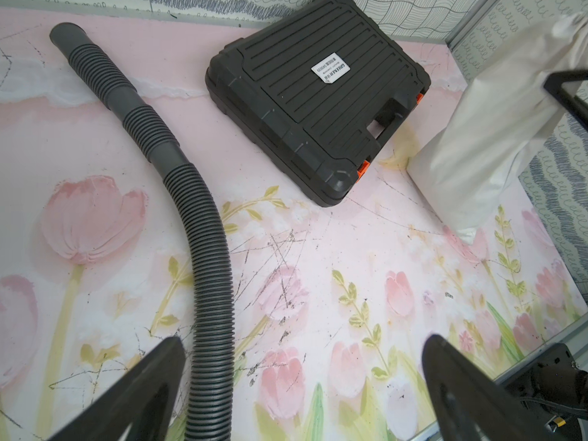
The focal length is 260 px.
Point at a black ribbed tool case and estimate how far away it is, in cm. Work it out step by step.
Pixel: (319, 76)
Edge pixels: (261, 30), (381, 147)
Apparent size = sqrt((381 - 261)^2 + (147 - 30)^2) = 168 px
Physical size: about 26.5 cm
Distance = focal length * physical size / apparent size = 260 * 26.5 / 168 = 41.0 cm
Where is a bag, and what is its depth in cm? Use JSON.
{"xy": [471, 161], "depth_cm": 39.6}
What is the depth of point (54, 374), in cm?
27.0
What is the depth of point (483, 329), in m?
0.456
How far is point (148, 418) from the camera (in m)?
0.080
